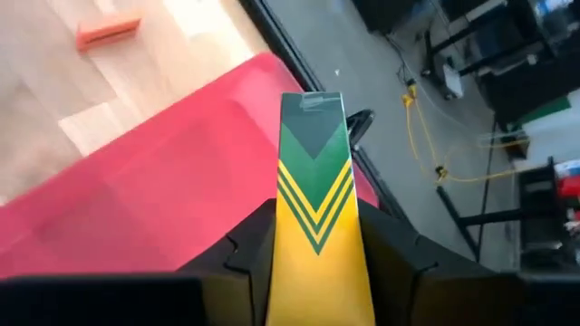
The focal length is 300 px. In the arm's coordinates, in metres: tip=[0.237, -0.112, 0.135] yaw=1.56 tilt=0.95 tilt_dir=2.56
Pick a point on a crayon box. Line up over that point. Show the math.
Crayon box: pixel (316, 208)
Where the gripper would land: (179, 247)
Offset right in the image ≈ -0.013 m (measured parallel to the ground, though from here the point appears right of the landing spot)
Offset up in the image ≈ -0.003 m
Image right, in the arm's axes = (cos(yaw), sin(yaw)) = (cos(1.56), sin(1.56)) = (0.011, 1.000)
Image up, in the arm's axes = (-sin(yaw), cos(yaw)) = (-1.000, 0.011)
Move = offset right * image right + offset up * image up = -0.013 * (0.011, 1.000) + (-0.003) * (-1.000, 0.011) = (0.003, -0.013) m
Goal = tip + move = (0.237, -0.112) + (0.003, -0.013) = (0.240, -0.125) m
Distance to move = sqrt(0.003^2 + (-0.013)^2) = 0.013 m
Lined up already (within 0.02 m)? 0.013 < 0.02, so yes
